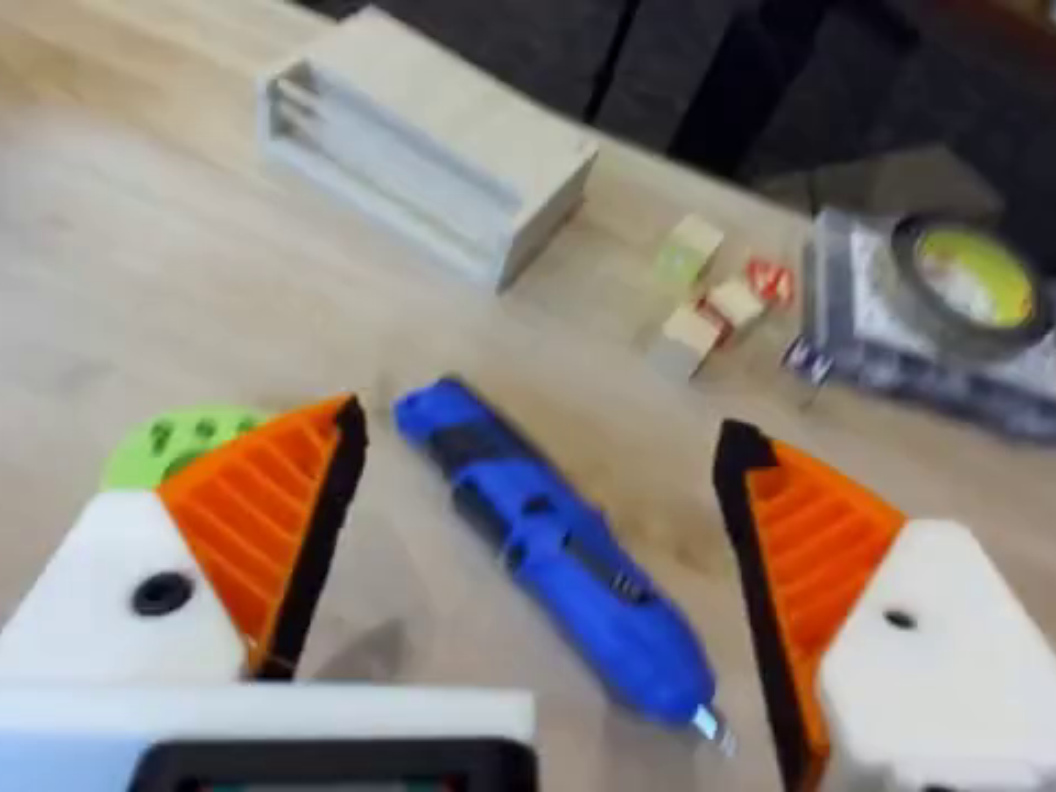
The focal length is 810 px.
[request] Length of the blue screwdriver?
(1) 97 mm
(2) 144 mm
(3) 212 mm
[reply] (3)
[request] What depth would a depth sensor at the camera report for the blue screwdriver?
(1) 368 mm
(2) 651 mm
[reply] (1)
[request] please estimate depth for the tape roll
(1) 545 mm
(2) 777 mm
(3) 269 mm
(4) 383 mm
[reply] (1)
[request] What width must the gripper clear to close on the blue screwdriver?
(1) 49 mm
(2) 31 mm
(3) 19 mm
(4) 79 mm
[reply] (1)
